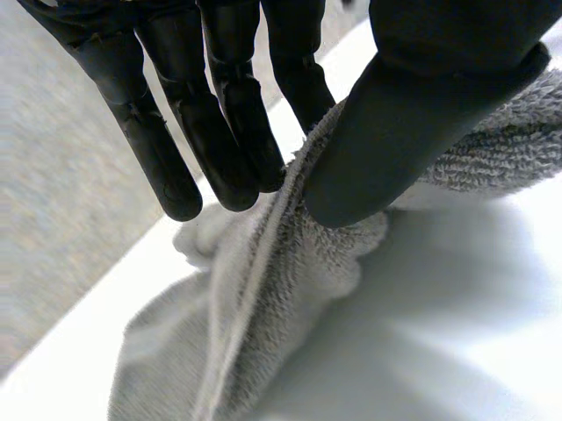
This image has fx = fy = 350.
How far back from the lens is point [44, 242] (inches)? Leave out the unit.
25.1
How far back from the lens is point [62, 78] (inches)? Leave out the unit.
24.6
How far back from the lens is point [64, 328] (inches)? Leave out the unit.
24.6
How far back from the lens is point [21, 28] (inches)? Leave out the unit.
23.2
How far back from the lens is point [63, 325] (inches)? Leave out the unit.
25.0
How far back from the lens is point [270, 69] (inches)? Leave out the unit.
33.2
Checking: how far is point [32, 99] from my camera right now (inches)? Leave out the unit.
23.9
